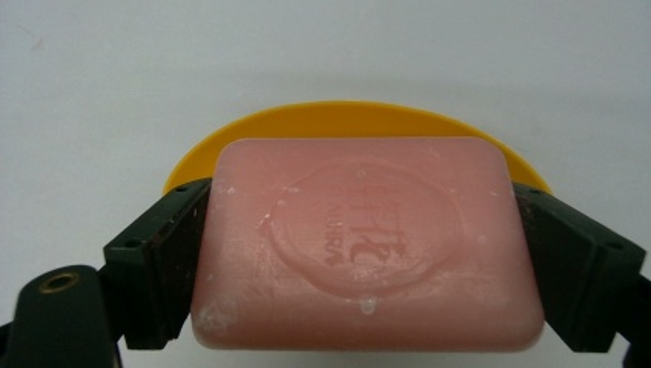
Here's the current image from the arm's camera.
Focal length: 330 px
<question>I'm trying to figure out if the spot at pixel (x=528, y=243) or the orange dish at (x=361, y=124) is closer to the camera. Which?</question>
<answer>The spot at pixel (x=528, y=243)</answer>
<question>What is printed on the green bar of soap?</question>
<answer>The bar of soap is pink, not green, and it has a worn oval mark with lettering pressed into it.</answer>
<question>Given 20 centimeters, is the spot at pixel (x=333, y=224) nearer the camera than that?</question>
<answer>Yep</answer>
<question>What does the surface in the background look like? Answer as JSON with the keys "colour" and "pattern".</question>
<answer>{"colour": "pale grey-white", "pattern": "plain"}</answer>
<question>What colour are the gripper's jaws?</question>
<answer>The gripper's jaws are black.</answer>
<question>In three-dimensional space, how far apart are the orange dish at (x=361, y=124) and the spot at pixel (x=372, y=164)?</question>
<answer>4.2 centimeters</answer>
